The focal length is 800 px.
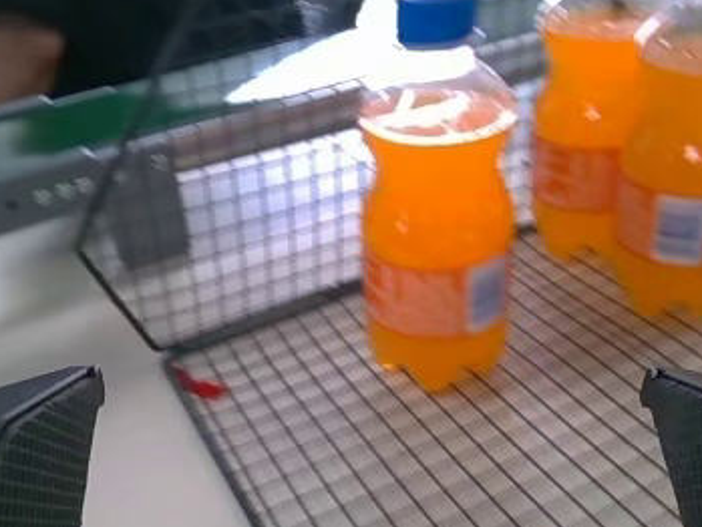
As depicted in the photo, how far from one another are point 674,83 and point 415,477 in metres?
0.187

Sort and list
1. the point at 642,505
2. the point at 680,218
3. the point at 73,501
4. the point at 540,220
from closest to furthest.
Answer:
the point at 73,501
the point at 642,505
the point at 680,218
the point at 540,220

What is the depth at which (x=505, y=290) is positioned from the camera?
1.069 feet

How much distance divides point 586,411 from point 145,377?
0.196 metres

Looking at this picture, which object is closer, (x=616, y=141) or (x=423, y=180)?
(x=423, y=180)

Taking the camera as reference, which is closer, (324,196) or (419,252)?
(419,252)

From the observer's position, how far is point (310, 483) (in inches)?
11.90

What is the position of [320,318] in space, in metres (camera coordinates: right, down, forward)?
(-0.015, 0.027, 0.397)

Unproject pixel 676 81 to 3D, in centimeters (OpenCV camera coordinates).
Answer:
(12.8, -7.1, 33.0)

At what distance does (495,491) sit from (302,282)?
16.6cm

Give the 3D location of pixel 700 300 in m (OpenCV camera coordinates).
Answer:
(0.155, 0.017, 0.363)

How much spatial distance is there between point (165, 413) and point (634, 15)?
269 mm

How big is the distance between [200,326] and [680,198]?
225 millimetres

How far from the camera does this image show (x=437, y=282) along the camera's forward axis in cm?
31.0

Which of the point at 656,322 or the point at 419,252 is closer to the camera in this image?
the point at 419,252

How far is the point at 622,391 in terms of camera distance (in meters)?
0.336

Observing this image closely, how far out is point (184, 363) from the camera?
1.219ft

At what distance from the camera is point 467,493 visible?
0.294 metres

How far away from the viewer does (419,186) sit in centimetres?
29.7

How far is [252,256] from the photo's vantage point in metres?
0.446

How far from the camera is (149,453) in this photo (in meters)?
0.321

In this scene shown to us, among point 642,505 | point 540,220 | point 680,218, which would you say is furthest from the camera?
point 540,220

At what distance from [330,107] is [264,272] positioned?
0.115 metres
